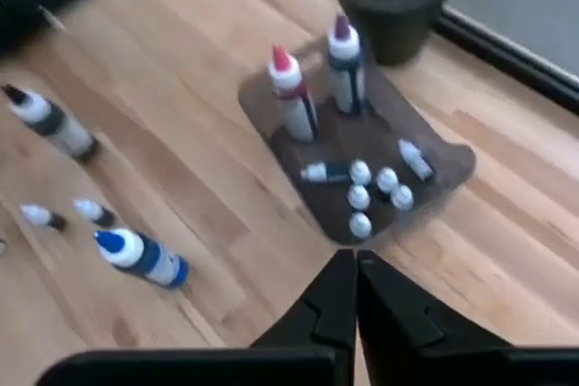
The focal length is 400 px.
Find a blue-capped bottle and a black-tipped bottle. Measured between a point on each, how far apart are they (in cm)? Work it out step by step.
Blue-capped bottle: at (137, 255), depth ~ 30.9 cm
Black-tipped bottle: at (53, 123), depth ~ 39.5 cm
Difference across the image ~ 17.3 cm
Depth difference = 39.5 - 30.9 = 8.6 cm
Distance = sqrt(difference across the image**2 + depth difference**2) = sqrt(17.3**2 + 8.6**2) = 19.3 cm
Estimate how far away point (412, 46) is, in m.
0.428
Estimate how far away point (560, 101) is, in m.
0.413
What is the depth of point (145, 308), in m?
0.380
